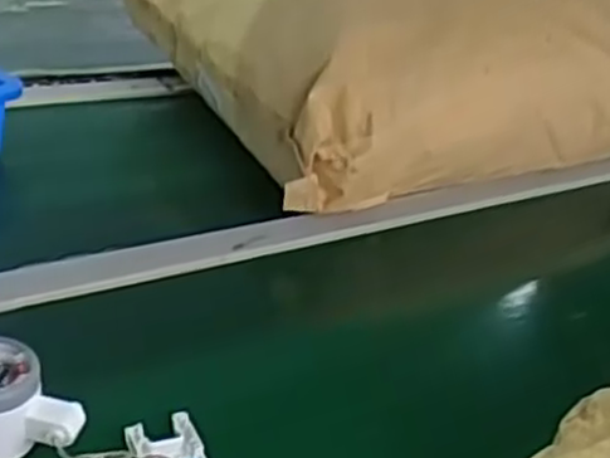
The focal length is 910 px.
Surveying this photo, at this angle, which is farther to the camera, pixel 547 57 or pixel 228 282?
pixel 547 57

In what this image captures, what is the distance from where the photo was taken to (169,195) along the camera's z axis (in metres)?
0.954

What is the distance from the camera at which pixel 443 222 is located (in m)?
0.916

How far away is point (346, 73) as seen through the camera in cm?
78.8

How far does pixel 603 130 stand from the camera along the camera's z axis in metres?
0.966

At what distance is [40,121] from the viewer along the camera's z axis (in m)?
0.940

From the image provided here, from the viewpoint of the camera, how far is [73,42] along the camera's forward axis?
119.0 centimetres

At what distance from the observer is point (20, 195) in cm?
86.7

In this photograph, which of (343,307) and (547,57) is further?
(547,57)

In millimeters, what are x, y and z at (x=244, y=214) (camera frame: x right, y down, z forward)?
(-63, -15, 958)

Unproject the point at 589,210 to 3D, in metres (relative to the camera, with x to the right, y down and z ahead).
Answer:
(0.322, -0.021, 1.031)

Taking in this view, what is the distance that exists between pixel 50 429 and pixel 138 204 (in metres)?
0.452

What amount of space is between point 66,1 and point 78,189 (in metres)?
0.506

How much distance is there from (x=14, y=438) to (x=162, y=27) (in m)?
0.584

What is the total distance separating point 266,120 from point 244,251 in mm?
144

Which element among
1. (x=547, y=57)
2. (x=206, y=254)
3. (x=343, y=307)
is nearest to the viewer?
(x=206, y=254)

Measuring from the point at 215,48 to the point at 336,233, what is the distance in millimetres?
225

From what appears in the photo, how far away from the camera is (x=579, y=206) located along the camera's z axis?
3.351 ft

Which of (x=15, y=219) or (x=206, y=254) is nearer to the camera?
(x=206, y=254)

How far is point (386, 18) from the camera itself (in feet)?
2.685

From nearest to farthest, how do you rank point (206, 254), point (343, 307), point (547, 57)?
point (206, 254) < point (343, 307) < point (547, 57)

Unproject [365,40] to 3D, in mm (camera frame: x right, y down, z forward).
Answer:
(53, -166, 803)

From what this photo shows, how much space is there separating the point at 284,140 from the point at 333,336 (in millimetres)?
179
